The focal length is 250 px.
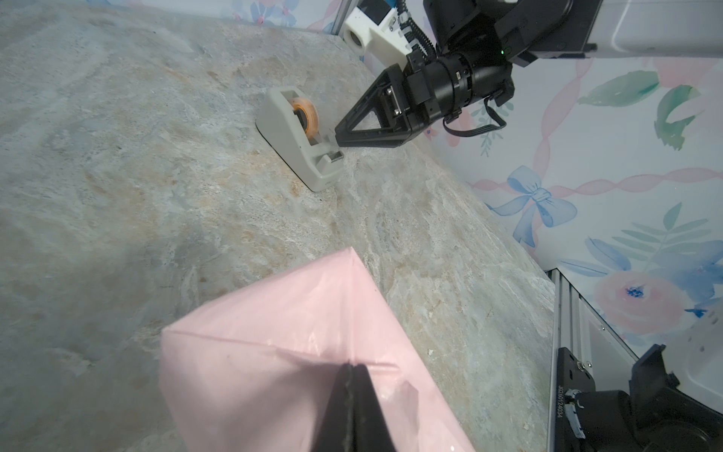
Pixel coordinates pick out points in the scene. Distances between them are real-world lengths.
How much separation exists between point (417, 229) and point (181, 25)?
42.5cm

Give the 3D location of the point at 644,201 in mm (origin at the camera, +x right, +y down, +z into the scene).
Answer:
(515, -50, 451)

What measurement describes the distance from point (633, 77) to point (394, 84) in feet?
1.429

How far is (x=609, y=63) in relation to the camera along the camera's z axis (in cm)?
41.3

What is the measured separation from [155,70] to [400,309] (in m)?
0.380

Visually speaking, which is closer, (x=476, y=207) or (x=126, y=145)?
(x=126, y=145)

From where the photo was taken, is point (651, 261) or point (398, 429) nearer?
point (398, 429)

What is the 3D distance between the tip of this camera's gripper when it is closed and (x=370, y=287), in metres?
0.036

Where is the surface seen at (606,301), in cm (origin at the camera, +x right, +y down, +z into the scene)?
(54.6, 14.2, 55.1)

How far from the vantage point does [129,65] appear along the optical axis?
274 millimetres

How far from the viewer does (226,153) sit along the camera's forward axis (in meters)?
0.283

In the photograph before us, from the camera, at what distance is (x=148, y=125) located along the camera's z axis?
9.94 inches

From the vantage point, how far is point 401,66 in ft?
0.891

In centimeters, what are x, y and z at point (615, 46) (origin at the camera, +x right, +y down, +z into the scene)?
(21.0, -14.0, 20.6)

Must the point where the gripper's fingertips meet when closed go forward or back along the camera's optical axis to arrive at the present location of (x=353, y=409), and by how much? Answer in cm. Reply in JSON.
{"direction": "back", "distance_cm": 2.3}

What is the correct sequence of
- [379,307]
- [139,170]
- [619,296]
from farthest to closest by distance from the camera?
1. [619,296]
2. [139,170]
3. [379,307]

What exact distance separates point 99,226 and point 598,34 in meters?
0.420

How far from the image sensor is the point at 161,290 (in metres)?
0.193

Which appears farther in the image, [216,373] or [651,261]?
[651,261]

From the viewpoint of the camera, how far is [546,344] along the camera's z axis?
42.1 cm

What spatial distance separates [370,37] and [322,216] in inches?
7.40

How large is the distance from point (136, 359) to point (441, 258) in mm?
355

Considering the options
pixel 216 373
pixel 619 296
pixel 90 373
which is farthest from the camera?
pixel 619 296

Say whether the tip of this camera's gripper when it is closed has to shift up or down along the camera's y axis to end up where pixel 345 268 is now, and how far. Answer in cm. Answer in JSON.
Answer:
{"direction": "up", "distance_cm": 3.5}

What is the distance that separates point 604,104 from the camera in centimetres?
43.4

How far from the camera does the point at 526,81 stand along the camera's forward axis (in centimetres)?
48.1

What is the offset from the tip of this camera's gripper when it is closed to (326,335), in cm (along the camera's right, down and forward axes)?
(-1.0, -1.4, 0.2)
